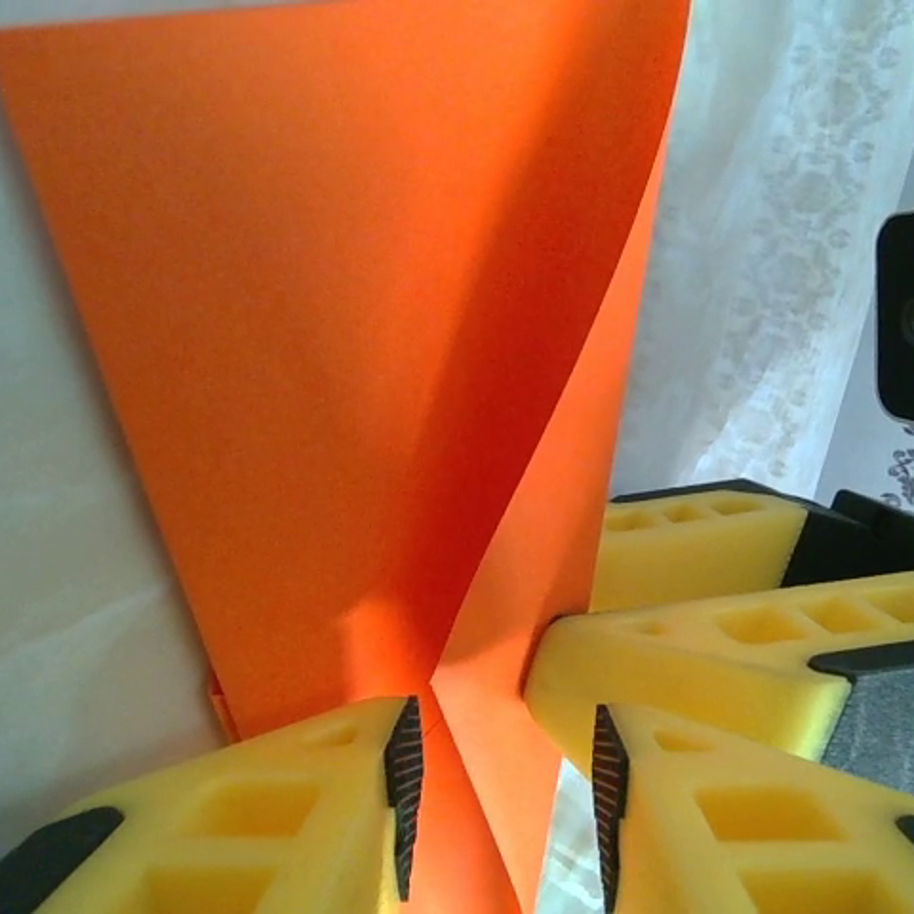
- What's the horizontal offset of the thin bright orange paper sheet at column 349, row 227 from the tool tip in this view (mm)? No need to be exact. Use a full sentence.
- Compared with the fingertips, the thin bright orange paper sheet sits off to the side by 17 millimetres left.
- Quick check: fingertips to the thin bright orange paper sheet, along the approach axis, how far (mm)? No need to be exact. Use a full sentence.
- The forward offset of the thin bright orange paper sheet from the gripper's fingertips along the gripper's axis is 13 millimetres.
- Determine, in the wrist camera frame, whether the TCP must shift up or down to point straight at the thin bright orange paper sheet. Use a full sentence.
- Aiming the end effector at the thin bright orange paper sheet requires, in the camera image, a move up.
